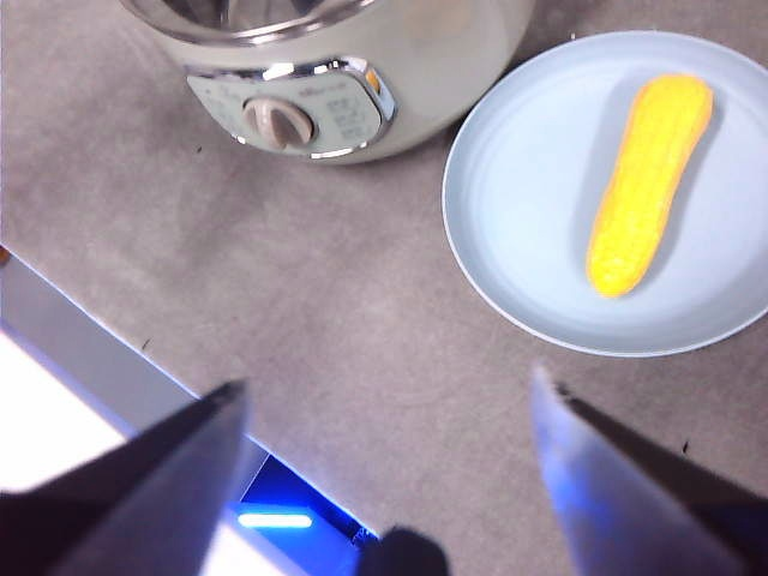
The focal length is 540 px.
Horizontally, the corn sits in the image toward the right.
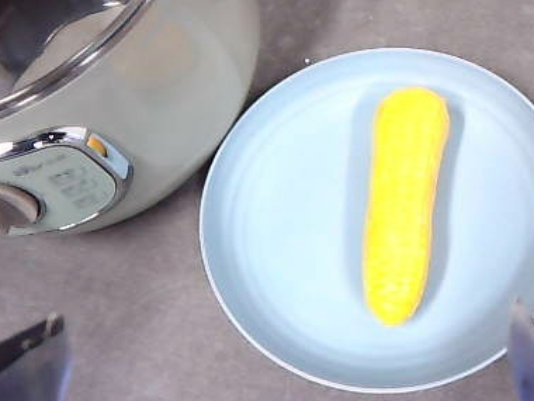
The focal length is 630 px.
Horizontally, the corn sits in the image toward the right.
